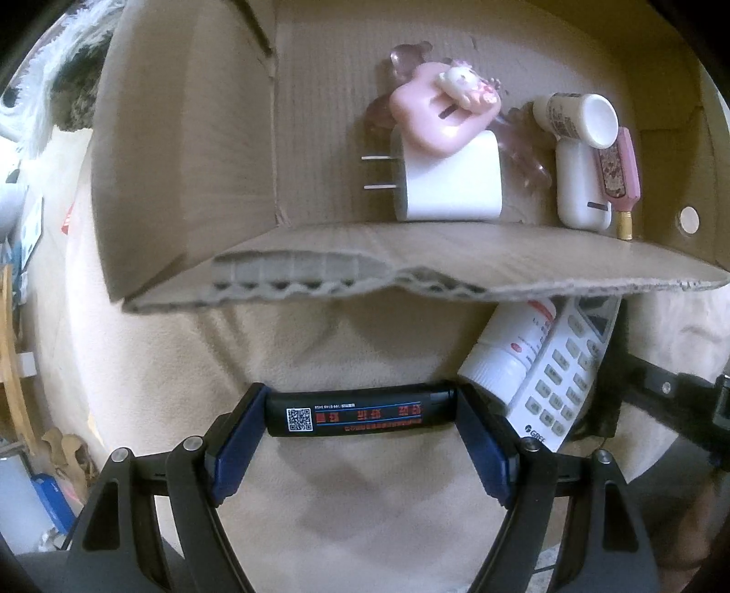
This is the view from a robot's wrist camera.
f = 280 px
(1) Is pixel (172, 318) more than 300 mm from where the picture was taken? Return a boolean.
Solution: false
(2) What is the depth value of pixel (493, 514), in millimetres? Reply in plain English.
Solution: About 116 mm from the camera.
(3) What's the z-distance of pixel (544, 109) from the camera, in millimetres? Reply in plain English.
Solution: It's 97 mm away.
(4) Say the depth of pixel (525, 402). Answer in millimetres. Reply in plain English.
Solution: The camera is 100 mm from pixel (525, 402).
